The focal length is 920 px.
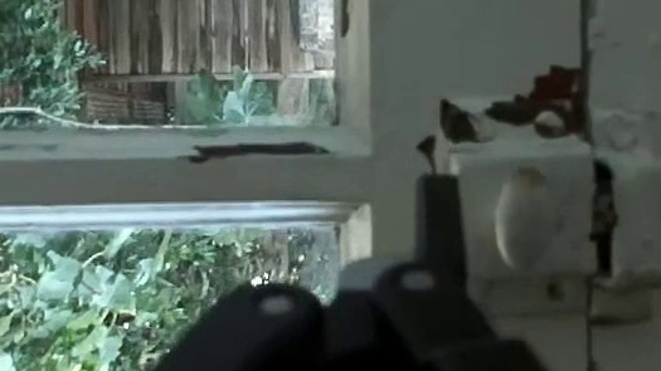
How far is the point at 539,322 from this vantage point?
19.9 cm

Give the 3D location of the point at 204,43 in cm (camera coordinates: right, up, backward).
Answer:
(-67.8, 77.9, -505.9)

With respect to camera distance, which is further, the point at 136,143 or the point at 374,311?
the point at 136,143

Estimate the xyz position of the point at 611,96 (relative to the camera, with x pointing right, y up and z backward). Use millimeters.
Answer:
(62, 20, -198)

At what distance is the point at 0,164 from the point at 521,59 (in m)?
0.113

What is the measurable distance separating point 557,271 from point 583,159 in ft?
0.077

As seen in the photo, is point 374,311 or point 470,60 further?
point 470,60

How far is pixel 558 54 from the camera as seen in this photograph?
197 mm

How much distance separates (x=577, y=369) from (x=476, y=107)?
0.061 meters

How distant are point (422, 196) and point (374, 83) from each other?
51 millimetres

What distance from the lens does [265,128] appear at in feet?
0.713

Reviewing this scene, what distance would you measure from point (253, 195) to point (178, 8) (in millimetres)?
5002

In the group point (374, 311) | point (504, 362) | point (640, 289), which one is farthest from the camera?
point (640, 289)

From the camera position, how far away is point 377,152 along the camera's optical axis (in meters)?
0.199

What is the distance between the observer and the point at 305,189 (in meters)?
0.201

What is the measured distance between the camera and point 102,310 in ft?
10.122

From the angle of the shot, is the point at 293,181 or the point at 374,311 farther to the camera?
the point at 293,181

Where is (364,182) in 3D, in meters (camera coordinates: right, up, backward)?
(0.008, 0.001, -0.200)

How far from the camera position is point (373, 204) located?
20.0cm

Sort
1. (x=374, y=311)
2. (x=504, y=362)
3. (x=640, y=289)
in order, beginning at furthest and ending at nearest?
(x=640, y=289) > (x=374, y=311) > (x=504, y=362)

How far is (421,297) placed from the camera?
12.3cm

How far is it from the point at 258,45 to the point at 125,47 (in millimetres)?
703

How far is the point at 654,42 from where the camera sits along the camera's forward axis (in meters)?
0.197
